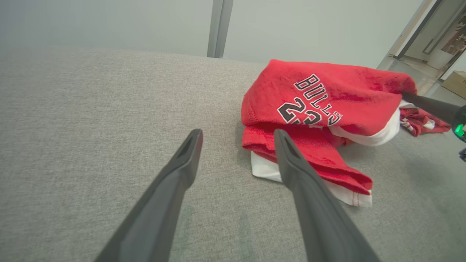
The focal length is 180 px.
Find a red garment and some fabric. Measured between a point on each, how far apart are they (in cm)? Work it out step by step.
Red garment: at (304, 95), depth: about 18.1 cm
Fabric: at (104, 107), depth: about 19.9 cm
Gap in the image plane: about 22.0 cm
Depth gap = 19.9 - 18.1 = 1.8 cm
Straight-line distance = sqrt(gap in the image plane^2 + depth gap^2) = sqrt(22.0^2 + 1.8^2) = 22.1 cm
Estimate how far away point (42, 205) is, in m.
0.121
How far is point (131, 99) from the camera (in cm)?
21.9
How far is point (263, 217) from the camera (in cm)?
15.4
